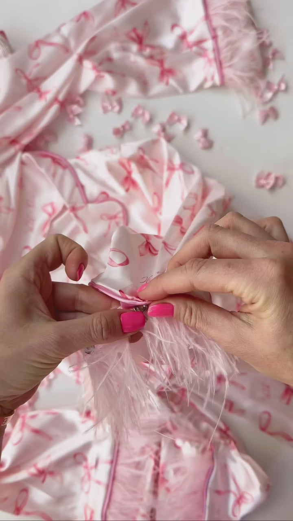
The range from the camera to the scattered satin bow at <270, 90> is 47.7 cm.
